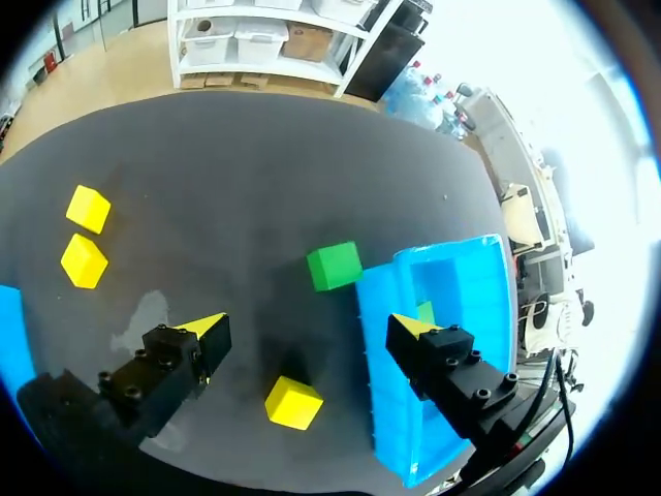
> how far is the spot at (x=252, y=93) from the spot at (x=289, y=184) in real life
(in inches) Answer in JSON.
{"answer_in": 5.2}
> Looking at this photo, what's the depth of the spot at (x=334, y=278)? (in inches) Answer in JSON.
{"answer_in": 6.0}
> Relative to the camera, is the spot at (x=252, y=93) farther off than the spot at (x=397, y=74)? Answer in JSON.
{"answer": false}
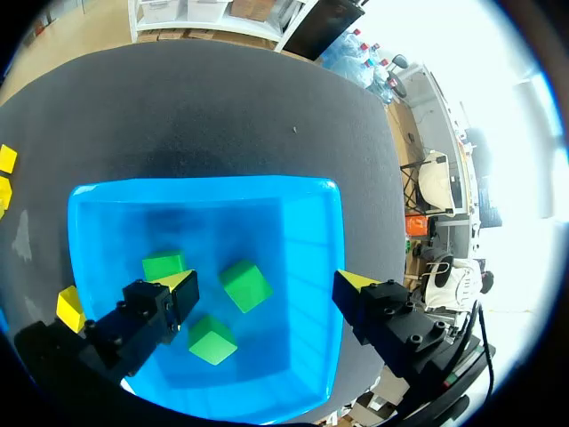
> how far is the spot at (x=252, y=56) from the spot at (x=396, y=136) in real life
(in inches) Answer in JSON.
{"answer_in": 81.9}
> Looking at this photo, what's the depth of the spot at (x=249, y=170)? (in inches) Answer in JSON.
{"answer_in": 6.8}
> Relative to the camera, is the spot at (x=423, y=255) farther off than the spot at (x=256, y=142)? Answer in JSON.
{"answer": true}
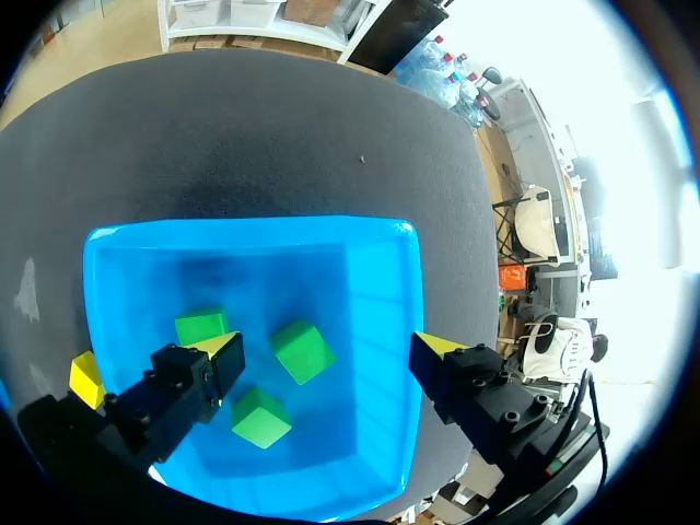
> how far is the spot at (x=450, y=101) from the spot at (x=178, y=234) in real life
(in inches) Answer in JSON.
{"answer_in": 52.6}
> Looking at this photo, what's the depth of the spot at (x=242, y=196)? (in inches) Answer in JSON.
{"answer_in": 6.1}
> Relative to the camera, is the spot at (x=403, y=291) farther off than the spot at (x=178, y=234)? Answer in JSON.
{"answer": true}
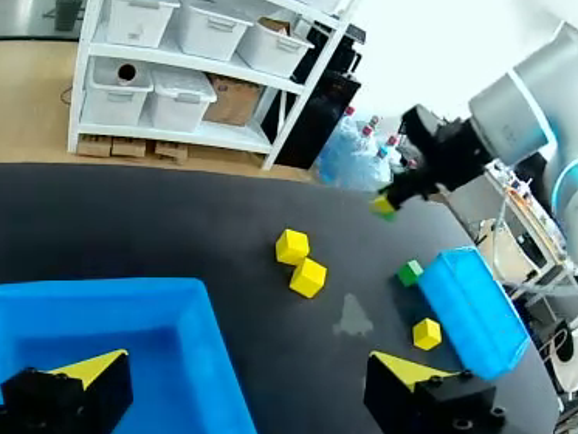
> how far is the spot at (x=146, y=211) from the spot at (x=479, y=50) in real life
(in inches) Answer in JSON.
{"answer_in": 130.8}
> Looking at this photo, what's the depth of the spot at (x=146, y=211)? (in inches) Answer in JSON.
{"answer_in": 14.1}
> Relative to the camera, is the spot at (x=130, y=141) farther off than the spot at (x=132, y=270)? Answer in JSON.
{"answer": true}
